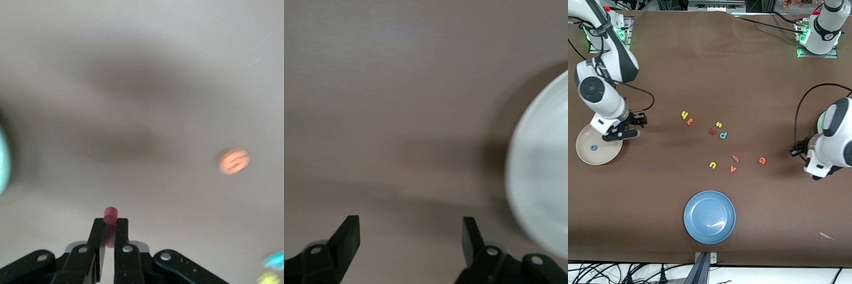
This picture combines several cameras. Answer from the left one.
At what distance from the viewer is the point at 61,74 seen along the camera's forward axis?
23.8cm

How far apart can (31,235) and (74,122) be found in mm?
223

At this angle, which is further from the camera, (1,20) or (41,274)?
(1,20)

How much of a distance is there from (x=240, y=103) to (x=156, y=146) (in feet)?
0.331

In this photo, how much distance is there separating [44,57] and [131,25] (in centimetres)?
9.5

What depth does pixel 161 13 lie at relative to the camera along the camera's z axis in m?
0.212

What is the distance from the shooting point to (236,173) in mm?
288

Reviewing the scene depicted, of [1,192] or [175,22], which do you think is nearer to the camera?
[175,22]

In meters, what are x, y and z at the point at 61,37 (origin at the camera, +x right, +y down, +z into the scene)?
(-0.079, -0.104, 0.222)

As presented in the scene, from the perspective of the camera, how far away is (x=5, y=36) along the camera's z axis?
0.222 m

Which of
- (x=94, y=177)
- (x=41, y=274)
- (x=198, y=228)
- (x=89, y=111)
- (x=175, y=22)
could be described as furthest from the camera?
(x=198, y=228)

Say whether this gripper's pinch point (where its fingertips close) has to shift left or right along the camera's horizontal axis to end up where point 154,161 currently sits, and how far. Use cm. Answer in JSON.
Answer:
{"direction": "right", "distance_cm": 3.7}

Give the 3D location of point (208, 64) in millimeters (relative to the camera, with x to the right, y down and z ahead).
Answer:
(65, -76, 231)

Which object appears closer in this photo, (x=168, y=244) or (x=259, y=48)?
(x=259, y=48)

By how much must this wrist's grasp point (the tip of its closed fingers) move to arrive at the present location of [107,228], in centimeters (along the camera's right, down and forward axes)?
(-0.1, -0.4, -0.5)

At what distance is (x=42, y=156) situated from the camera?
0.285m

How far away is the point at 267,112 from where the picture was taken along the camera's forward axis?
0.826 ft

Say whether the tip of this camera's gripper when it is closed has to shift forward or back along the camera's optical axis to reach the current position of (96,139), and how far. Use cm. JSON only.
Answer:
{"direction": "forward", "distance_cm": 11.0}

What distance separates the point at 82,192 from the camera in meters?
0.309

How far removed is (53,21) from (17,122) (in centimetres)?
12.3

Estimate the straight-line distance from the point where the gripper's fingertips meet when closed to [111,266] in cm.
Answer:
26.4

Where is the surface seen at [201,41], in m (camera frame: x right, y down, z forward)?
(0.055, -0.095, 0.221)

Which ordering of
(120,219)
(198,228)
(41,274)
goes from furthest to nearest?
(198,228) → (120,219) → (41,274)

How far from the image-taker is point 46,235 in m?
0.354

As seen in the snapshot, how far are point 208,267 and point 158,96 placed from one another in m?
0.292

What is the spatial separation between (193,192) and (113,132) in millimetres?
131

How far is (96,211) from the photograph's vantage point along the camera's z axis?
0.325 metres
